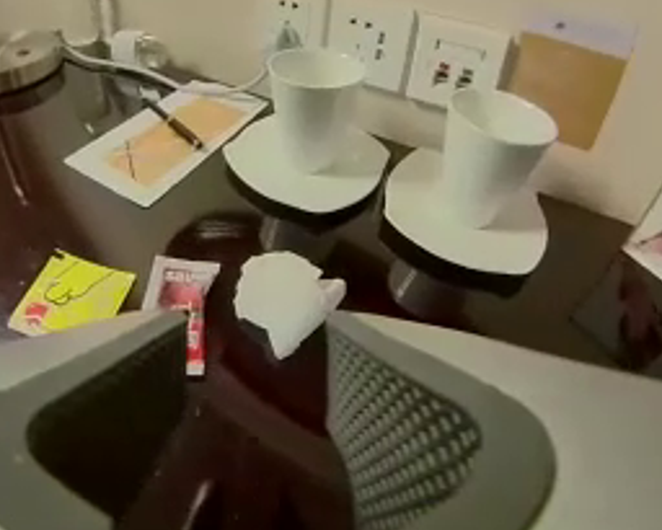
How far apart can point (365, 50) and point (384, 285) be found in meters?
0.240

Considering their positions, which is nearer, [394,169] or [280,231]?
[280,231]

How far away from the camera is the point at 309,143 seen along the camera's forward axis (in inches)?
12.38

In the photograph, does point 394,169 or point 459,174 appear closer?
point 459,174

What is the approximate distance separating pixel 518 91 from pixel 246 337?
0.318 m

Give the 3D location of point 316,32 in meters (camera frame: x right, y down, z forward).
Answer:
(-0.009, -0.244, 0.367)

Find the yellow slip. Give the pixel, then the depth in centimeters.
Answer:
(73, 290), 23.6 centimeters

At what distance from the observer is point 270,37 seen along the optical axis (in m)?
0.390

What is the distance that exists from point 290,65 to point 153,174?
6.26 inches

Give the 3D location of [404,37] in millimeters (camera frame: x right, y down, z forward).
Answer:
(80, -213, 336)

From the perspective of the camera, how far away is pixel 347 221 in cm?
32.3

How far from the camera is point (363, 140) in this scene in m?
0.377

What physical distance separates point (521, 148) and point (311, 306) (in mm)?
170

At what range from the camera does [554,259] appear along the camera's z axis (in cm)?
32.6

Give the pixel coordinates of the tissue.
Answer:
[277, 296]

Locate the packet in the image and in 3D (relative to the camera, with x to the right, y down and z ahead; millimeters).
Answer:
[184, 285], at (-94, 17, 253)

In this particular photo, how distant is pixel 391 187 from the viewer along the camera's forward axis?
341 millimetres

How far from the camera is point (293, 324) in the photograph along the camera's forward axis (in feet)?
0.774

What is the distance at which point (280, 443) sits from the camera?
21.3cm

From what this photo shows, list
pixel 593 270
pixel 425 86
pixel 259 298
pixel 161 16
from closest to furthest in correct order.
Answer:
pixel 259 298 → pixel 593 270 → pixel 425 86 → pixel 161 16
